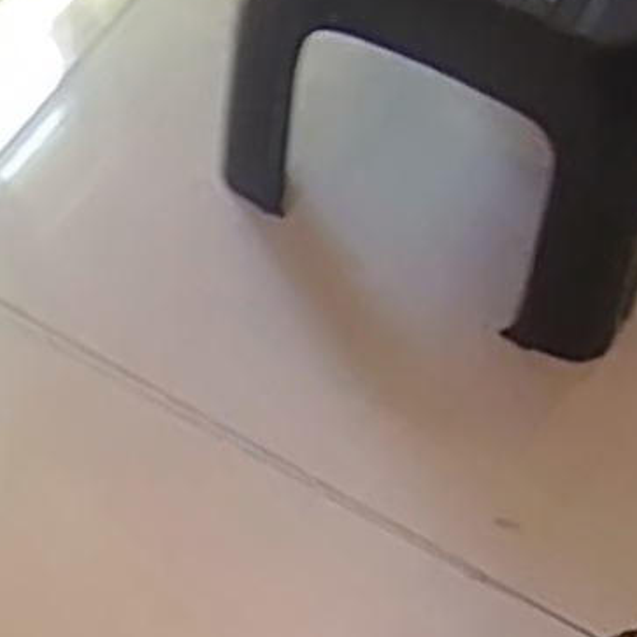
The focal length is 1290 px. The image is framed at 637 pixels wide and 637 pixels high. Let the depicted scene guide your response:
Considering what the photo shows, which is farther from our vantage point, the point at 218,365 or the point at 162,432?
the point at 218,365

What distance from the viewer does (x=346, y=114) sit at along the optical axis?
0.800 metres

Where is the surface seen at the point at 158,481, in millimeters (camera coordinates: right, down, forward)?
(-102, 104, 831)

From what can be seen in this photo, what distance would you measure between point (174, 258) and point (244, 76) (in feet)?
0.513

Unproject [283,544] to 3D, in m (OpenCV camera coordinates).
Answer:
(-0.022, 0.140, 0.815)

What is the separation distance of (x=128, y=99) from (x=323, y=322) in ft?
0.691

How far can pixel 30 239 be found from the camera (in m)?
0.899

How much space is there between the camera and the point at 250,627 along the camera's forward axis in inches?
31.72

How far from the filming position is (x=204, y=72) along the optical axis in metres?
0.878

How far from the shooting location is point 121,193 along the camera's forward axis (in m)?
0.906

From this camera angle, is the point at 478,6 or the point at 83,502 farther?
the point at 83,502

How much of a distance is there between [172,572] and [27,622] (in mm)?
93

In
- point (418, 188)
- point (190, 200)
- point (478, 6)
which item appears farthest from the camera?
point (190, 200)

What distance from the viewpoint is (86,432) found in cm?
84.2

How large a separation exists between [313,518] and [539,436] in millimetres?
189

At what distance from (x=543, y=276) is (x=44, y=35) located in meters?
0.448

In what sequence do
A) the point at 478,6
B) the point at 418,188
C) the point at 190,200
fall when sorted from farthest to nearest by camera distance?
the point at 190,200 → the point at 418,188 → the point at 478,6

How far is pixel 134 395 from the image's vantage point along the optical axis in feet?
2.780

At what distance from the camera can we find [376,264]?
891 millimetres

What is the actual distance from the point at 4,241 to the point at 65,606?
255 millimetres

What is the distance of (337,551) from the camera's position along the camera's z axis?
0.809 metres

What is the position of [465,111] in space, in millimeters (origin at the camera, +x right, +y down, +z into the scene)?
(86, -121, 746)

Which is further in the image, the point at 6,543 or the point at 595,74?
the point at 6,543
